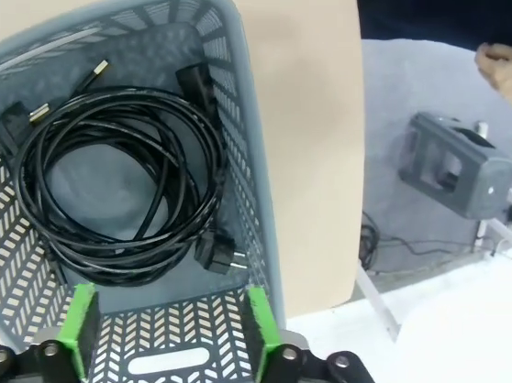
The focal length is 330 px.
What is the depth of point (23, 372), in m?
0.084
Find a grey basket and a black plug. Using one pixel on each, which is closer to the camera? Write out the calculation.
Grey basket: at (159, 29), depth ≈ 23.3 cm
Black plug: at (216, 254), depth ≈ 30.8 cm
Comparison: 23.3 < 30.8
Closer: grey basket
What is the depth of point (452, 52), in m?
1.054
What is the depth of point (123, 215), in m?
0.311
